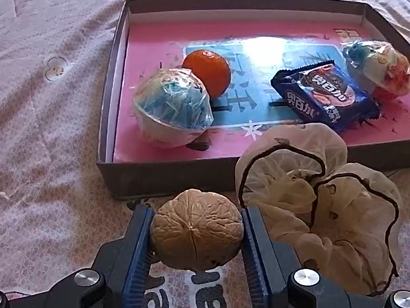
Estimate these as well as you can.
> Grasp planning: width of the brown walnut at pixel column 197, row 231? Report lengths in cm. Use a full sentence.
The brown walnut at pixel column 197, row 231 has a width of 2.9 cm.
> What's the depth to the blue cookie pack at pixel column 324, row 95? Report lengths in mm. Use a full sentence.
The range from the camera to the blue cookie pack at pixel column 324, row 95 is 243 mm.
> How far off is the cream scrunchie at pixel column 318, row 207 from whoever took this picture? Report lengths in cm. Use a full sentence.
The range from the camera to the cream scrunchie at pixel column 318, row 207 is 17.5 cm.
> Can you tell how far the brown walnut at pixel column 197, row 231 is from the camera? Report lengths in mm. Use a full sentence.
The brown walnut at pixel column 197, row 231 sits 98 mm from the camera.
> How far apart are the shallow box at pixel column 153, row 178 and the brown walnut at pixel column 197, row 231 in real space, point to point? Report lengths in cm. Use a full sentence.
From the shallow box at pixel column 153, row 178 to the brown walnut at pixel column 197, row 231 it is 10.5 cm.
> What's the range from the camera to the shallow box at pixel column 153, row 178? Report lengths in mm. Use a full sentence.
The z-distance from the camera to the shallow box at pixel column 153, row 178 is 199 mm.
